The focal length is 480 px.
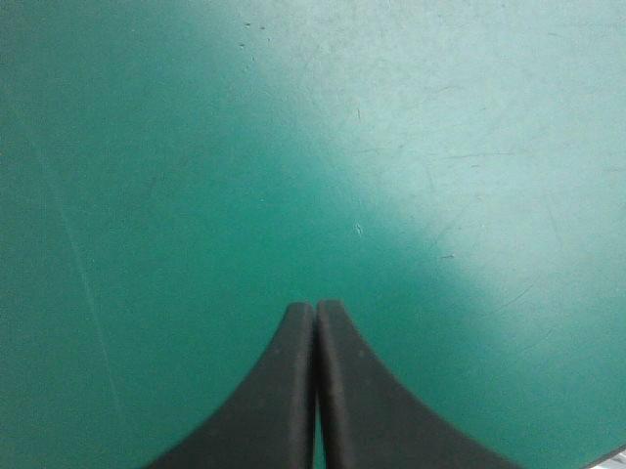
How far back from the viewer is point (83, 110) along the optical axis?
1.048 feet

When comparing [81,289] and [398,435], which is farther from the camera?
[81,289]

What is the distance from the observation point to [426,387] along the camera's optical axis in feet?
0.885

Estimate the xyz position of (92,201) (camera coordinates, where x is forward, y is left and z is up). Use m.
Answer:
(0.318, 0.141, 0.006)

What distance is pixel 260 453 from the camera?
6.0 cm

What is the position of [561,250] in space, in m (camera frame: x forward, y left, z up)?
(0.258, -0.134, -0.021)

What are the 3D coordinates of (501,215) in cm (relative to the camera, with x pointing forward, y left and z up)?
(26.5, -10.5, -0.3)

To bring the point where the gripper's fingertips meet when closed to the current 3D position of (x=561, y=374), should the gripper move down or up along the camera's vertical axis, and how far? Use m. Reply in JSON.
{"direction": "down", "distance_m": 0.055}

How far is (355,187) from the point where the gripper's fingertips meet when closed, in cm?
17.0

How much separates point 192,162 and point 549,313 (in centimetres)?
22.2

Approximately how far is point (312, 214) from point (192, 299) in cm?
9.3

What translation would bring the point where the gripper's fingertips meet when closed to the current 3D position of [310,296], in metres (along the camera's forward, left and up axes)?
(0.165, 0.001, -0.019)

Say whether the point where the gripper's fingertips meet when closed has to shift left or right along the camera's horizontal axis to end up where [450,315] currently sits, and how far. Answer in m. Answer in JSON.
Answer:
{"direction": "right", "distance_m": 0.077}

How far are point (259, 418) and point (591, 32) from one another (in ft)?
0.898

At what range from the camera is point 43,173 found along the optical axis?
1.069 ft

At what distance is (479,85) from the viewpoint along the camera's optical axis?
269mm

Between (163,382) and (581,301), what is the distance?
0.245 meters

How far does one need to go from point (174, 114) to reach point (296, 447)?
0.273 meters

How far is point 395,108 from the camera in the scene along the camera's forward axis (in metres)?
0.278

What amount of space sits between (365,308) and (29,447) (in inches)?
9.59

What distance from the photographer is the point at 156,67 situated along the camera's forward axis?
1.016 feet

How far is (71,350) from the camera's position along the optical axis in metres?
0.318

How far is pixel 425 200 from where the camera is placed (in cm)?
27.3

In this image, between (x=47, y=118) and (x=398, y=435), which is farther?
(x=47, y=118)

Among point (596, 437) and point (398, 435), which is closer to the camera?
point (398, 435)
